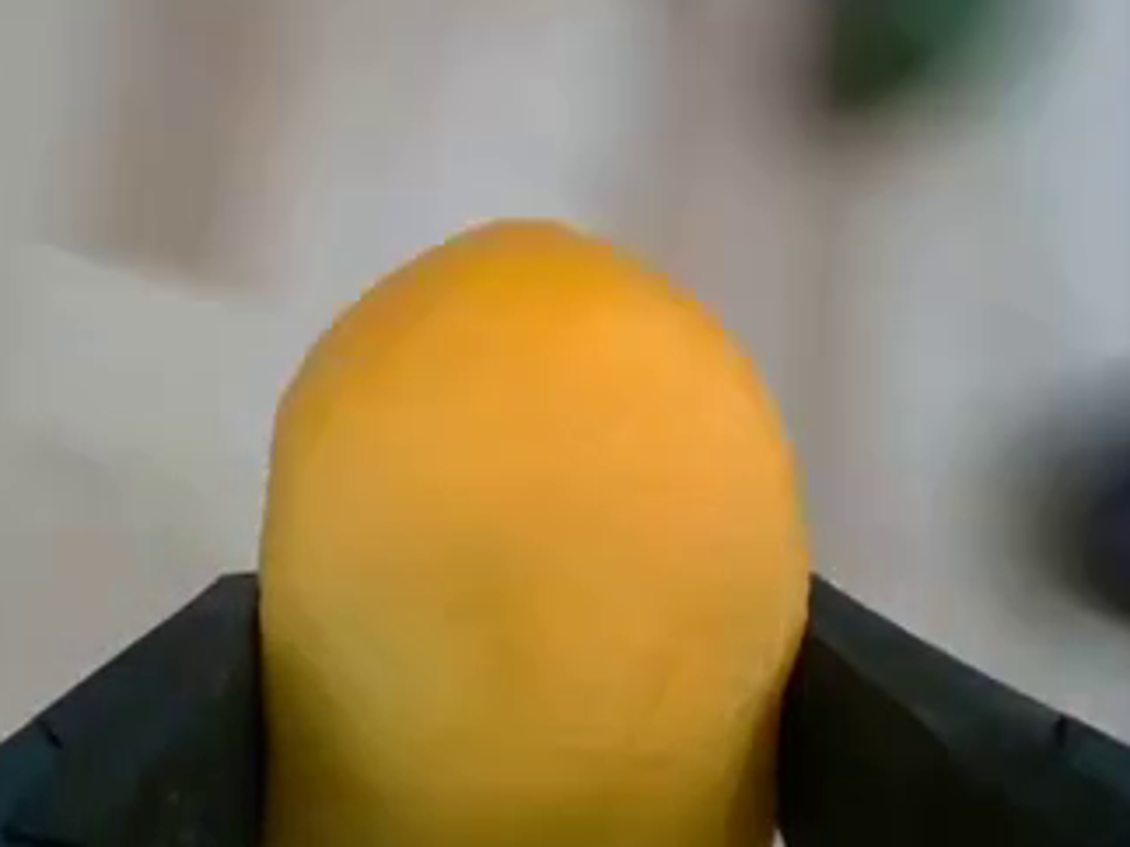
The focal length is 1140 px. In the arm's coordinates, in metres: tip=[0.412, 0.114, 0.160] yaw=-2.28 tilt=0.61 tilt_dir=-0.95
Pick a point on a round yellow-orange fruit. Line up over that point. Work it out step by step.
Round yellow-orange fruit: at (533, 621)
Where the gripper would land: (518, 626)
Gap right in the picture ~ -0.005 m
Gap up in the picture ~ -0.002 m
Picture right, in the arm's axes = (cos(yaw), sin(yaw)) = (cos(-2.28), sin(-2.28)) = (-0.651, -0.759)
Picture up, in the arm's axes = (-sin(yaw), cos(yaw)) = (0.759, -0.651)
Move = gap right * picture right + gap up * picture up = -0.005 * (-0.651, -0.759) + (-0.002) * (0.759, -0.651) = (0.002, 0.005) m
New position = tip + move = (0.412, 0.114) + (0.002, 0.005) = (0.414, 0.119) m
Distance to move = sqrt(0.002**2 + 0.005**2) = 0.005 m
Lined up to begin with (within 0.02 m)? 0.005 < 0.02, so yes
